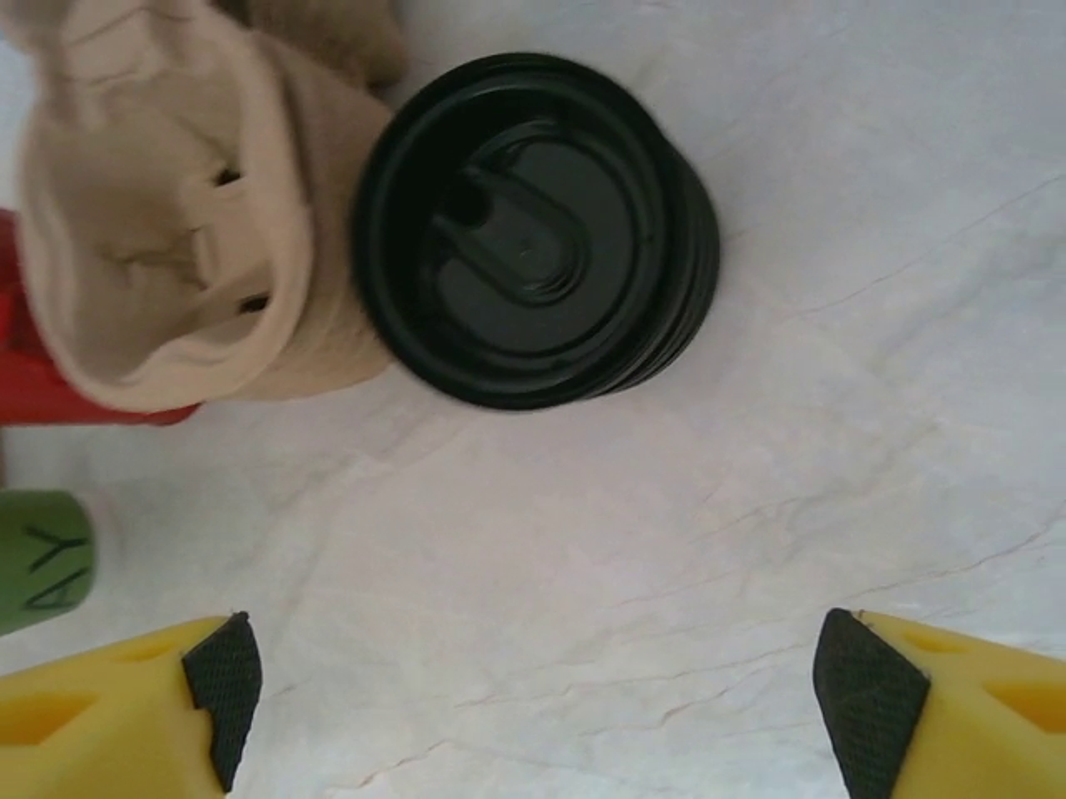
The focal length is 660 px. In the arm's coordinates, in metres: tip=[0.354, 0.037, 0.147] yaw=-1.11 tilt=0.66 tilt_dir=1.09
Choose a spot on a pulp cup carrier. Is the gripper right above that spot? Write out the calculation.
Pulp cup carrier: at (167, 250)
Going straight down, the gripper lands at: (706, 530)
Error right in the picture ~ -0.167 m
Error up in the picture ~ 0.097 m
Picture right, in the arm's axes = (cos(yaw), sin(yaw)) = (cos(-1.11), sin(-1.11)) = (0.445, -0.896)
Picture up, in the arm's axes = (-sin(yaw), cos(yaw)) = (0.896, 0.445)
Move = error right * picture right + error up * picture up = -0.167 * (0.445, -0.896) + 0.097 * (0.896, 0.445) = (0.013, 0.193) m
Goal = tip + move = (0.354, 0.037) + (0.013, 0.193) = (0.367, 0.230) m
Length of the move = sqrt(0.013**2 + 0.193**2) = 0.193 m
Lined up (within 0.02 m)? 0.193 >= 0.02, so no
